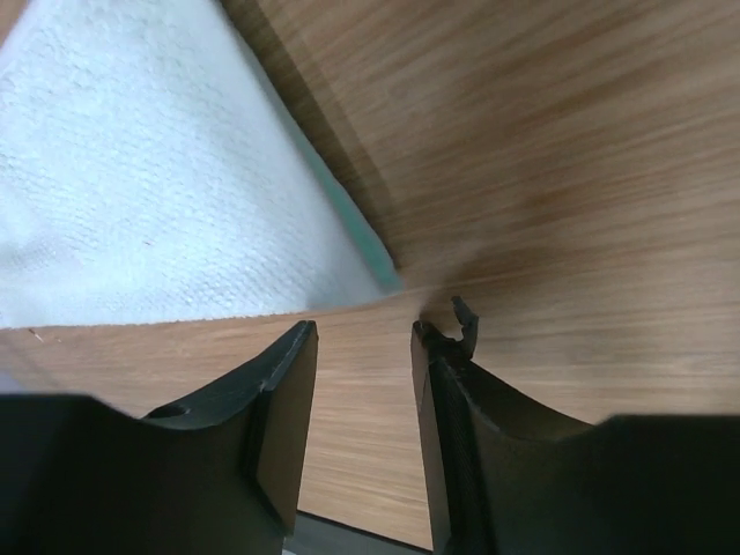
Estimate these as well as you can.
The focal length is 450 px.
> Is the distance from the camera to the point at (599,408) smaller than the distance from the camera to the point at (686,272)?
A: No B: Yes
A
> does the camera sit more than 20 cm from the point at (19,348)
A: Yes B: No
A
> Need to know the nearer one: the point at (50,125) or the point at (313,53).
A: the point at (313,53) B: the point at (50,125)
A
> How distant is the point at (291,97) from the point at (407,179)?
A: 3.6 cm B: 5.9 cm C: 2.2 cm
A
